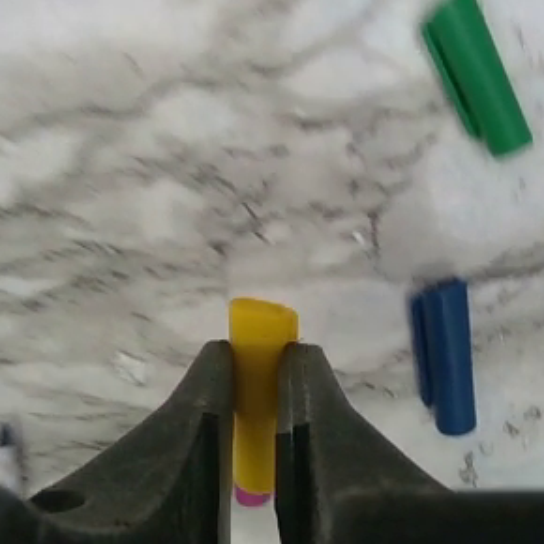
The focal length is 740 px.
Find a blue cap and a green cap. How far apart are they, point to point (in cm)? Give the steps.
Blue cap: at (439, 323), depth ≈ 18.9 cm
Green cap: at (456, 36), depth ≈ 17.4 cm
Gap in the image plane ≈ 6.9 cm
Depth gap = 18.9 - 17.4 = 1.5 cm
Total distance = sqrt(gap in the image plane^2 + depth gap^2) = sqrt(6.9^2 + 1.5^2) = 7.1 cm
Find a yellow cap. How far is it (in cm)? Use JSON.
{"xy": [261, 327], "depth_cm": 14.0}
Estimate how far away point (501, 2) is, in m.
0.181
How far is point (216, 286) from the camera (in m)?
0.199
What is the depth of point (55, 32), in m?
0.186
